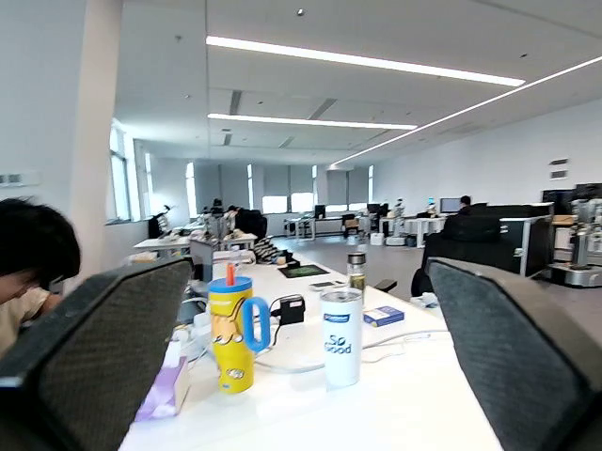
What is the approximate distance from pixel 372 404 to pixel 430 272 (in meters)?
0.472

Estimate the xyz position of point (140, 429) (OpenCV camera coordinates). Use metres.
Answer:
(-0.259, 0.286, 0.443)

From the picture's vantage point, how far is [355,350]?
524mm

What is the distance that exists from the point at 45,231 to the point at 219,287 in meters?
0.535

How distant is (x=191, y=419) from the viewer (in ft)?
1.520

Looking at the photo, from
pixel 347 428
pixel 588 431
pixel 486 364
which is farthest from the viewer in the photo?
pixel 347 428

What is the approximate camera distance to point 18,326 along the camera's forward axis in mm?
835

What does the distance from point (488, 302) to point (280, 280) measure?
1.261 metres

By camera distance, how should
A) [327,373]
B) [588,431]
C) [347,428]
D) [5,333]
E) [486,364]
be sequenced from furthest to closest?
[5,333] → [327,373] → [347,428] → [486,364] → [588,431]

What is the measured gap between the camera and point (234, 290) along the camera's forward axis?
1.667 ft

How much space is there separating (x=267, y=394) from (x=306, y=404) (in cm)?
7.9

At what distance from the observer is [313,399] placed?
0.498 metres

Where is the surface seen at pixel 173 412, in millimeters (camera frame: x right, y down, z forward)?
(-221, 277, 473)

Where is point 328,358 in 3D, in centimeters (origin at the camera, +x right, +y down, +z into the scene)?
(4.1, 21.3, 53.8)

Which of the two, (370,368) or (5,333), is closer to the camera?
(370,368)

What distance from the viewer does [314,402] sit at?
0.489 metres

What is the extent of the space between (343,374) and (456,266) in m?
0.512

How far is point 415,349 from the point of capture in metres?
0.649

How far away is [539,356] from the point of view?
0.173 ft

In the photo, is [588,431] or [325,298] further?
[325,298]

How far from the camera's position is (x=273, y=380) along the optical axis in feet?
1.836

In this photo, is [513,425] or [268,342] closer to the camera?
[513,425]
